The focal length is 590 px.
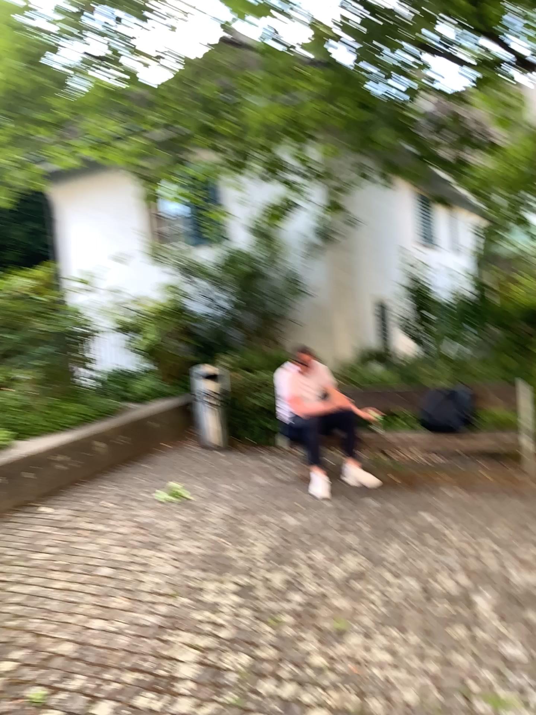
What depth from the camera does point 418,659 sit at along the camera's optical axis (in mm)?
2186

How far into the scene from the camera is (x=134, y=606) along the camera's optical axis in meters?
2.77

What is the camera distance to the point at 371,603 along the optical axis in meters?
2.61

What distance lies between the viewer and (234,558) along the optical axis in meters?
3.21

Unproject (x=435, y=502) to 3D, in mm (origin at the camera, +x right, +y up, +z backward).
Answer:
(1077, -976, -3787)

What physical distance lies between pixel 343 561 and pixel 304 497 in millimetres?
1077

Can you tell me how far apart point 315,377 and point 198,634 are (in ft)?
8.65

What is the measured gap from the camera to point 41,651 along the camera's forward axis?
2.46m

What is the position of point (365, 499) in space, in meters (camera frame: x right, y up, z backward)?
(0.66, -1.00, -3.95)

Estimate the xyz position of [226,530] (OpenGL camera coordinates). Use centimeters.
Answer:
(-25, -110, -362)

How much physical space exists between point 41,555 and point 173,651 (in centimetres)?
142

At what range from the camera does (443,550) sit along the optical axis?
310 centimetres

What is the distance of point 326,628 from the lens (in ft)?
8.02

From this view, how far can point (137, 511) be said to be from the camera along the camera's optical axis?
13.4 ft

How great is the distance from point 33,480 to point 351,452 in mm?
2569

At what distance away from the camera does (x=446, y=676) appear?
2.08 metres
